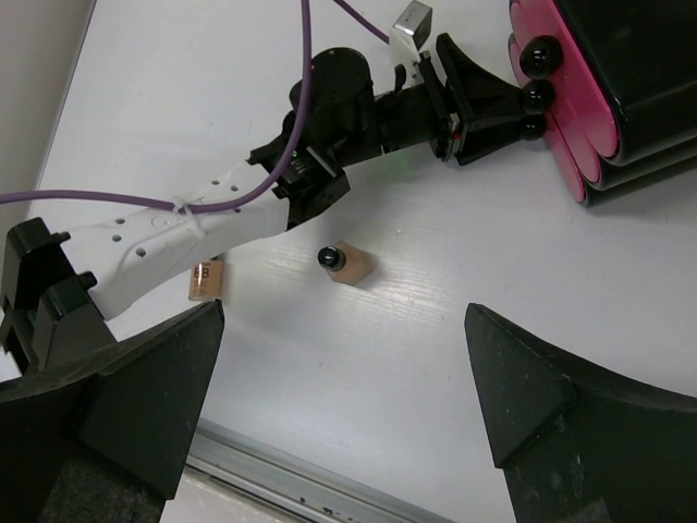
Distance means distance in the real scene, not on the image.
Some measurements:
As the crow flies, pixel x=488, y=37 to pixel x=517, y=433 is 50.2 cm.
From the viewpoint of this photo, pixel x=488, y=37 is 48.9 cm away.
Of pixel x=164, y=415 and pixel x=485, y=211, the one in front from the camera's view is pixel x=164, y=415.
